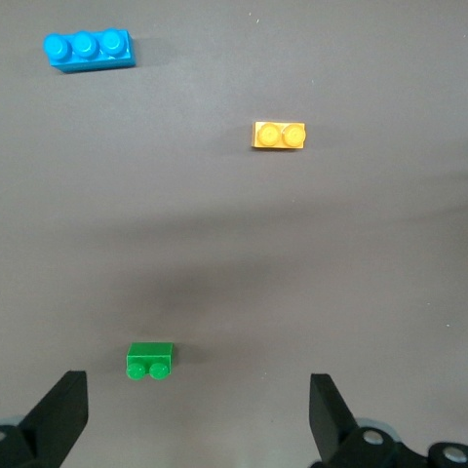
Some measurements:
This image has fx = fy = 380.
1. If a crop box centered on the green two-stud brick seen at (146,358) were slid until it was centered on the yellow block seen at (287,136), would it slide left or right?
right
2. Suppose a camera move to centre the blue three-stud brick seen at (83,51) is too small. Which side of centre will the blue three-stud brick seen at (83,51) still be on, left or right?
left
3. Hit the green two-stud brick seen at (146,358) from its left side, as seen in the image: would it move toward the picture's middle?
yes
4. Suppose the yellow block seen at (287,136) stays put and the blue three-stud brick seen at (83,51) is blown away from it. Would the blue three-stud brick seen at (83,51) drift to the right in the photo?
no
